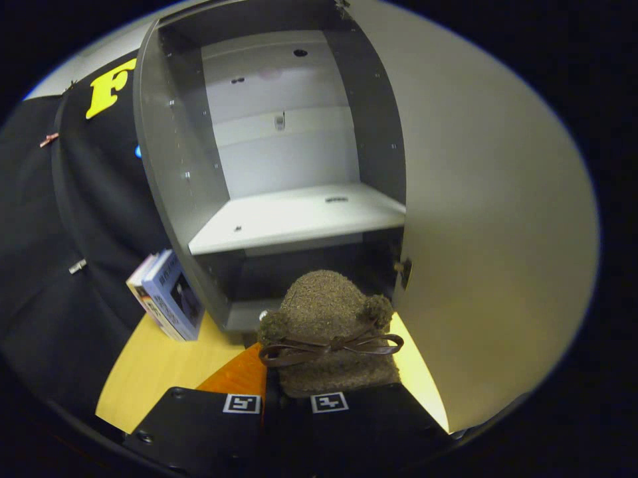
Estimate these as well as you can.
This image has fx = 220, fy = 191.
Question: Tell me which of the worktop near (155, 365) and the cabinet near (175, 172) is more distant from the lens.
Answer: the worktop

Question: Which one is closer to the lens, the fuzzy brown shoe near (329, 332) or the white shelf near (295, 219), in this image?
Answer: the fuzzy brown shoe

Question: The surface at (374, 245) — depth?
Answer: 20.7 inches

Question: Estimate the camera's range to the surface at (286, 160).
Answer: 19.6 inches

